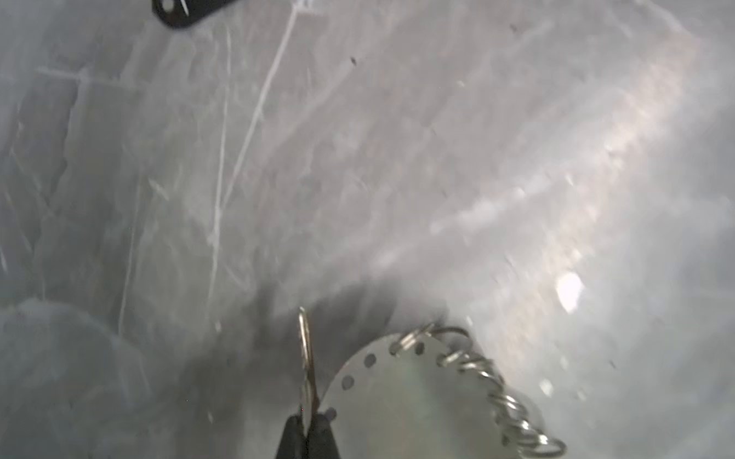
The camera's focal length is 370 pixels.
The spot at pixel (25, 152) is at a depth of 13.9 cm.
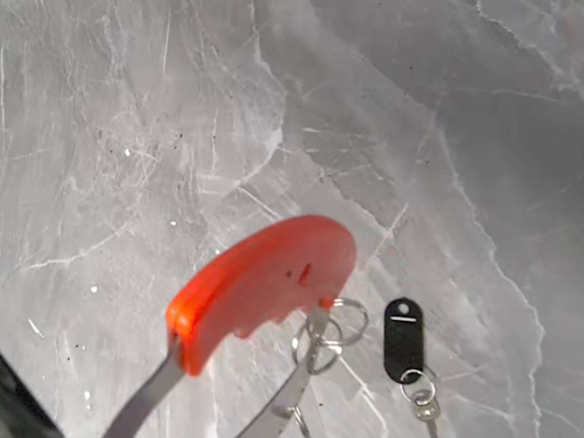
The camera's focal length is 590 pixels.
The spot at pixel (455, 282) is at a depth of 39.9 cm.
